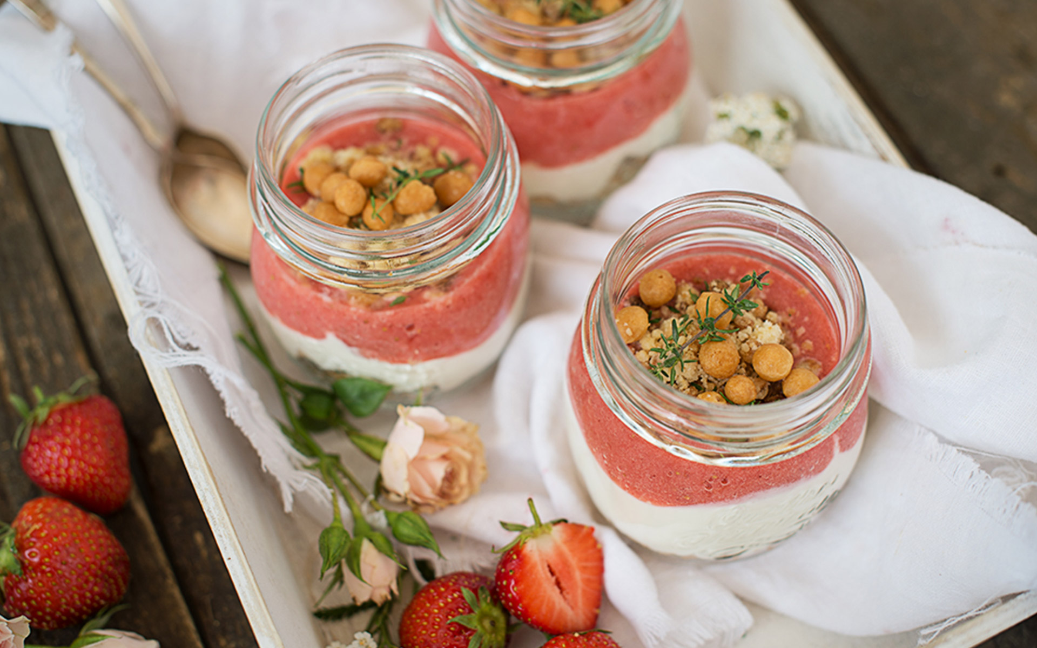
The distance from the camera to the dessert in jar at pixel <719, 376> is 0.288 m.
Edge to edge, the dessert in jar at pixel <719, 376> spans 0.072 m.
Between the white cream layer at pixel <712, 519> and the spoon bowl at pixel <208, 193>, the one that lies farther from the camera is the spoon bowl.
